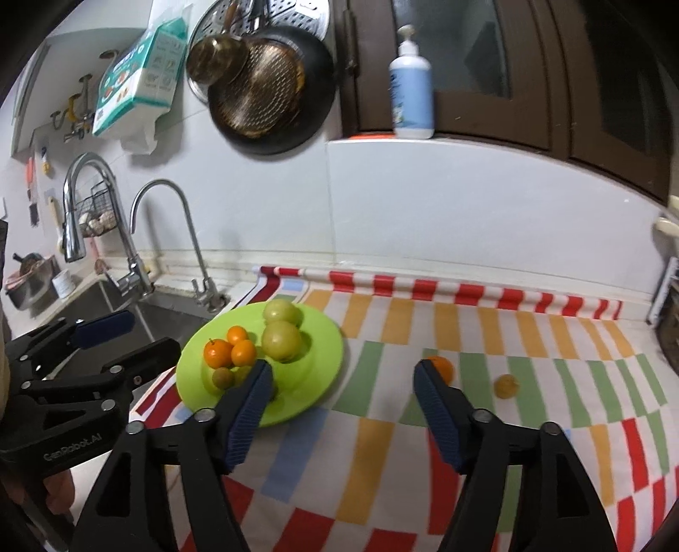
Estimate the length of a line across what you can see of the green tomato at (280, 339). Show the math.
Real span ≈ 4.9 cm
Edge pixels: (264, 330), (299, 351)
Apparent span = √((299 − 264)² + (351 − 330)²) = 41 px
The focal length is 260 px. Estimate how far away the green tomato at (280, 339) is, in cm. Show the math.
Depth = focal length × real span / apparent span = 260 × 4.9 / 41 = 31.1 cm
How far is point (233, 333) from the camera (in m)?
0.320
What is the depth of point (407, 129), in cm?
31.1
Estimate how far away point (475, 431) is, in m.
0.065
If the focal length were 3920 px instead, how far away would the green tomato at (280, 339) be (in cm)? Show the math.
Depth = focal length × real span / apparent span = 3920 × 4.9 / 41 = 468.5 cm
